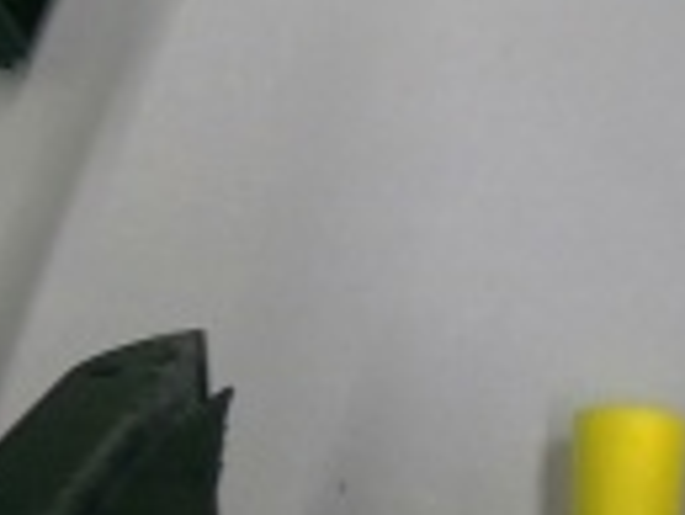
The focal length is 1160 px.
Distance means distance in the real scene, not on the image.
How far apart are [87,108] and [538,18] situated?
58 millimetres

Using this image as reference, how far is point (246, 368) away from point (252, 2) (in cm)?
5.1

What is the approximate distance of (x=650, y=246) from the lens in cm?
13.6

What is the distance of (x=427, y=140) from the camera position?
0.474 feet

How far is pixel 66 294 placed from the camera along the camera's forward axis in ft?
0.456

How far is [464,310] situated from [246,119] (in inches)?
1.46

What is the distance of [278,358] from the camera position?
133mm

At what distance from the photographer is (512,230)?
0.138 meters

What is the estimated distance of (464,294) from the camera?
0.135 m

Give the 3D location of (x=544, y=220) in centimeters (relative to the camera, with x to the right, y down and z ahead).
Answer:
(2.5, -0.4, 13.9)

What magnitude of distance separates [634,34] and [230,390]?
0.070 m

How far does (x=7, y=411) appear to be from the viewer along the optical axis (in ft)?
0.436

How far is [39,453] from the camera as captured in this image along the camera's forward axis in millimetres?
78

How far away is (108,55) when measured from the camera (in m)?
0.153

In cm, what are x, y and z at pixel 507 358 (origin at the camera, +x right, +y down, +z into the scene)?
(1.9, 1.2, 13.1)

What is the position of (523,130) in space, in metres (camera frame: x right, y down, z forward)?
(0.023, -0.016, 0.144)
